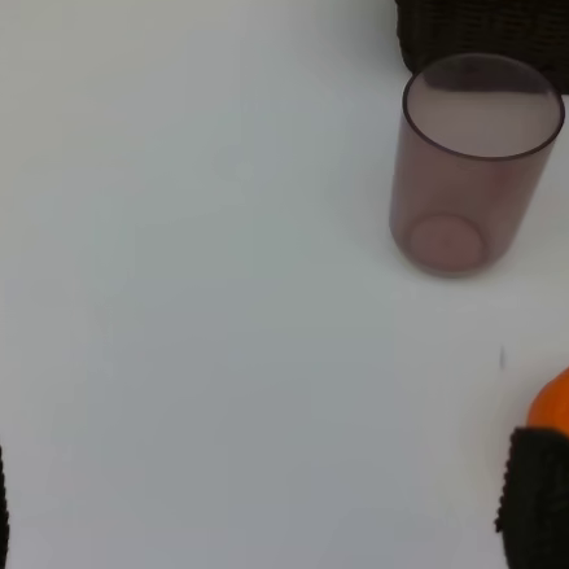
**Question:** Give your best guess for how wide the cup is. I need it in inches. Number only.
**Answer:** 2.4

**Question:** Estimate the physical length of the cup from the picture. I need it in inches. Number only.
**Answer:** 4.0

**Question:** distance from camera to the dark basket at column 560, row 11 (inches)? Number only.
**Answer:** 15.2

